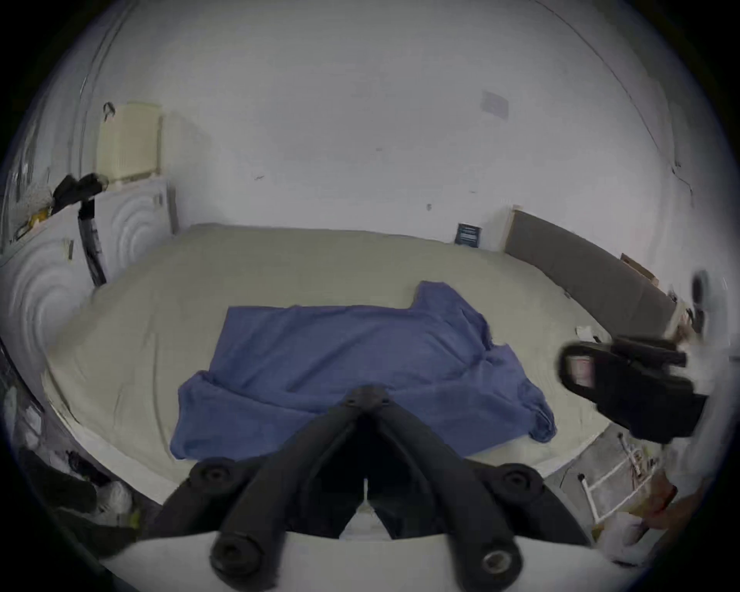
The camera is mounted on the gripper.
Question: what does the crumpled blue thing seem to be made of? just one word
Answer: fabric

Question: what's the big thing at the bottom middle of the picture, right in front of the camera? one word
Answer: gripper

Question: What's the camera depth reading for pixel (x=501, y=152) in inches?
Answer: 40.5 in

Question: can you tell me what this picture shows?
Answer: a robot gripper is in front of a beige-covered surface with a rumpled blue garment lying on it, with a plain white wall behind.

